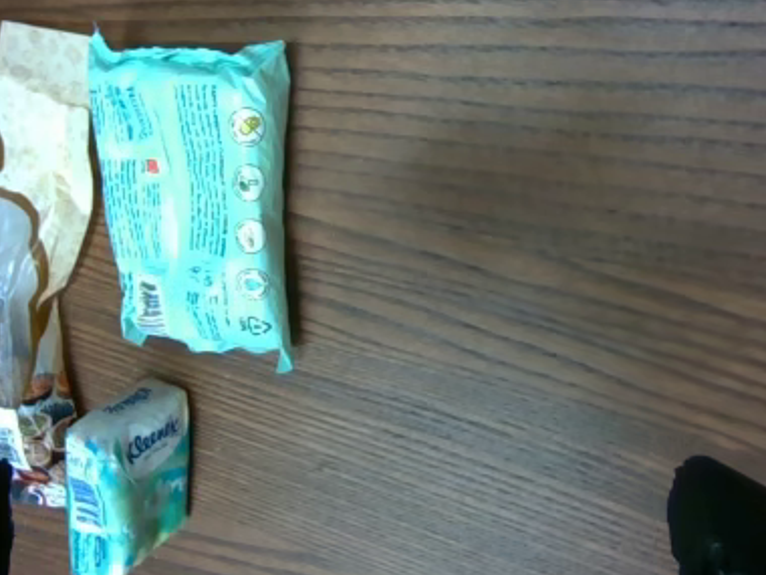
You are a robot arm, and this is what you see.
1. Turning the camera which way, left or right, would fail to move the teal packet seen at (186, 101) toward the centre of the frame?
right
2. Would a gripper nudging the teal packet seen at (186, 101) straight to the image's closest side edge push it left or right?
left
